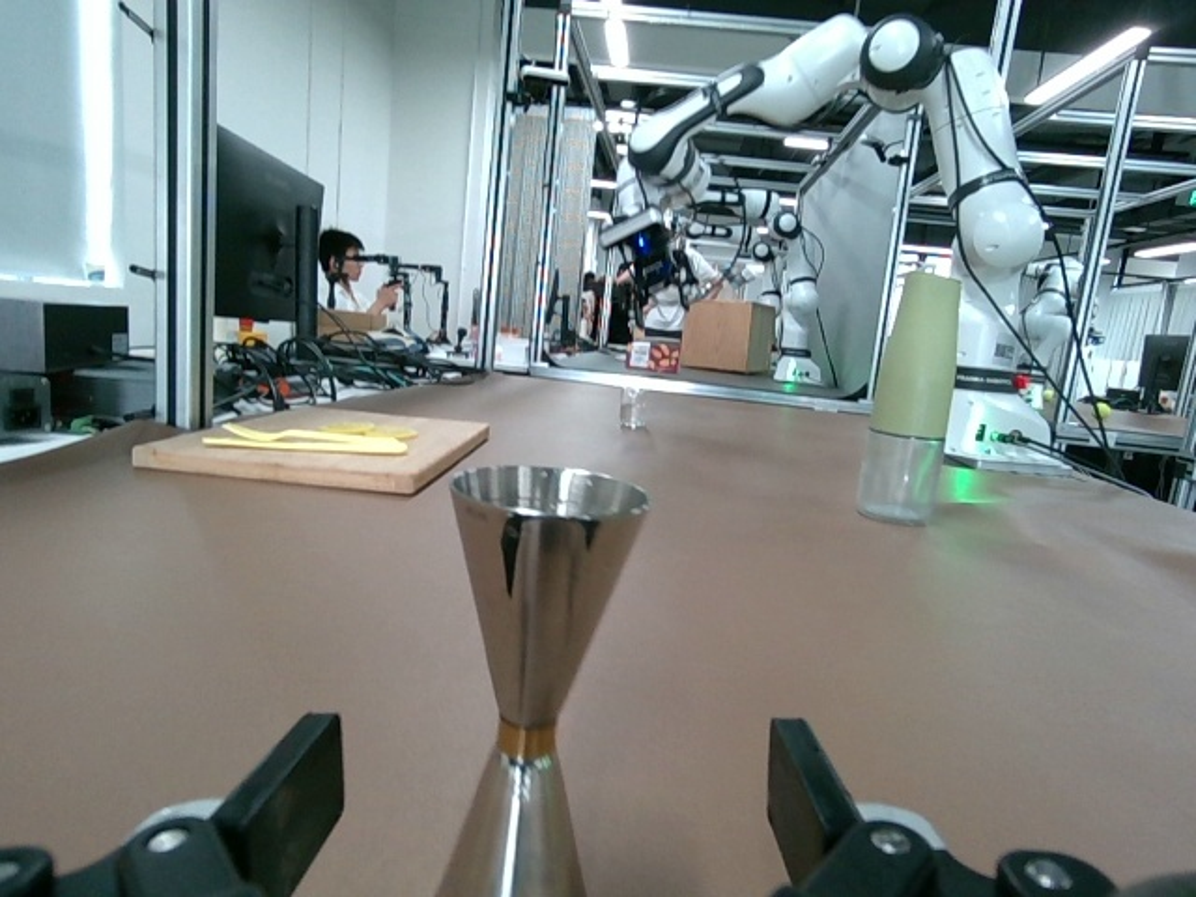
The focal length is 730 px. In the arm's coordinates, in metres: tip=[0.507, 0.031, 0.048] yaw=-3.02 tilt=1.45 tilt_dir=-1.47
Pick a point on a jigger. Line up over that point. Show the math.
Jigger: at (535, 617)
Going straight down, the gripper lands at: (559, 730)
Error right in the picture ≈ -0.007 m
Error up in the picture ≈ -0.001 m
Picture right, in the arm's axes = (cos(yaw), sin(yaw)) = (cos(-3.02), sin(-3.02)) = (-0.993, -0.121)
Picture up, in the arm's axes = (-sin(yaw), cos(yaw)) = (0.121, -0.993)
Move = error right × picture right + error up × picture up = -0.007 × (-0.993, -0.121) + (-0.001) × (0.121, -0.993) = (0.007, 0.002) m
Target = tip + move = (0.507, 0.031) + (0.007, 0.002) = (0.514, 0.033) m
Length of the move = √(0.007² + 0.002²) = 0.007 m
Lined up to begin with (within 0.02 m)? 0.007 < 0.02, so yes
